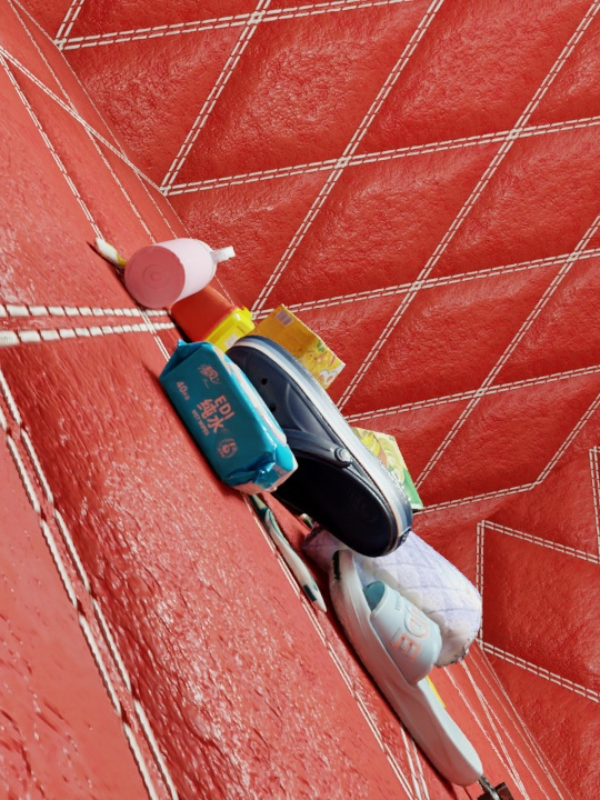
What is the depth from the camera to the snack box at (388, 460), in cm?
130.6
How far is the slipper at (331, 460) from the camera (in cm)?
97.3
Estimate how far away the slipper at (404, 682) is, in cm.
94.8
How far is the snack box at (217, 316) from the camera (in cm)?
126.2
